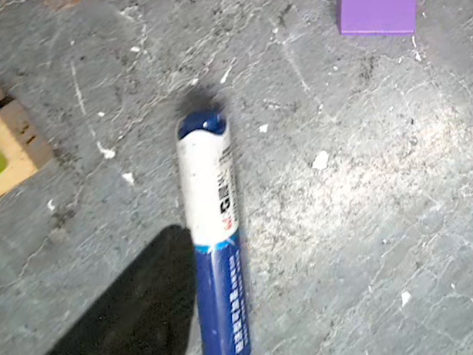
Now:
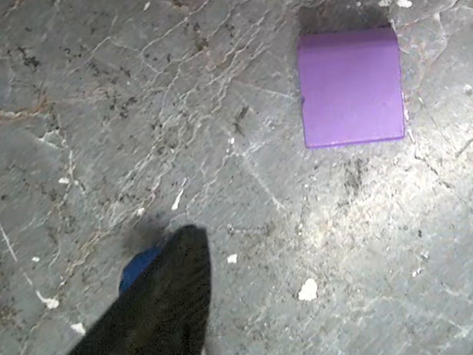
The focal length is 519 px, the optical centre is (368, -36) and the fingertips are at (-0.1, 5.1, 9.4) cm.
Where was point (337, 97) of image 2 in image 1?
out of view
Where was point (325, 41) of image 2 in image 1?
out of view
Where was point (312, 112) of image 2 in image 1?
[348, 8]
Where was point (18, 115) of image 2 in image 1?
out of view
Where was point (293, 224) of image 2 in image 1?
[315, 104]
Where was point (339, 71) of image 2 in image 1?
out of view
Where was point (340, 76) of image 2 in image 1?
out of view
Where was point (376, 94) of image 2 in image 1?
out of view
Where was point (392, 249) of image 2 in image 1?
[389, 133]
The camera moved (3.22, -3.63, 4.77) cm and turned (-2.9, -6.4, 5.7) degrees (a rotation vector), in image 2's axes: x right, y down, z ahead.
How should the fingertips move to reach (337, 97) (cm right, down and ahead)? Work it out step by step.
Match in image 1: out of view, so can't triangulate
Estimated depth ≈ 15.1 cm
Right of the camera ≈ -0.9 cm
Down from the camera ≈ 3.6 cm
From the fingertips = (right, down, depth) - fingertips = (-0.9, 3.6, 15.1) - (-0.1, 5.1, 9.4) = (-0.8, -1.5, 5.7) cm
Between the fingers? no
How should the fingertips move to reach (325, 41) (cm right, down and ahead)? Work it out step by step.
Match in image 1: out of view, so can't triangulate
Estimated depth ≈ 15.3 cm
Right of the camera ≈ -1.3 cm
Down from the camera ≈ 2.1 cm
From the fingertips = (right, down, depth) - fingertips = (-1.3, 2.1, 15.3) - (-0.1, 5.1, 9.4) = (-1.2, -3.0, 5.9) cm
Between the fingers? no
